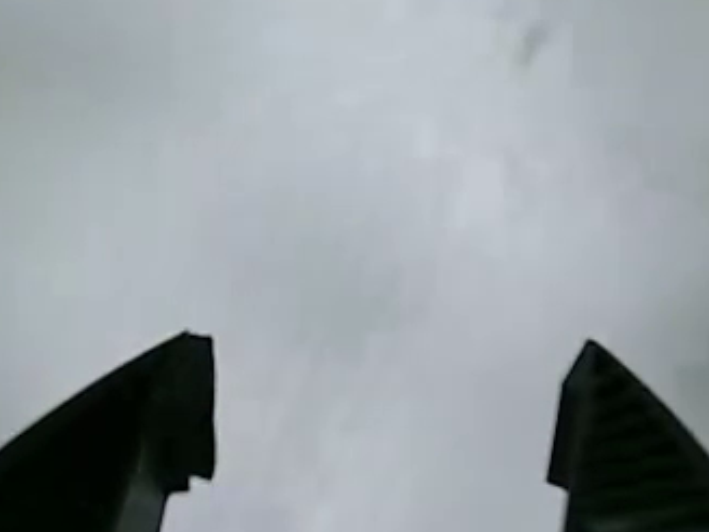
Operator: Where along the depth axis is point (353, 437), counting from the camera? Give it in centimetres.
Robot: 25.0
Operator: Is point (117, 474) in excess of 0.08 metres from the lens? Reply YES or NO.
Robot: YES
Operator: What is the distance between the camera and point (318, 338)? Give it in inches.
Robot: 9.9
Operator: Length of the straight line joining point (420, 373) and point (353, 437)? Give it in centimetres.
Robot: 2.4
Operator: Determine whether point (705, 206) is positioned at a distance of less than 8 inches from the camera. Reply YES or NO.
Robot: NO
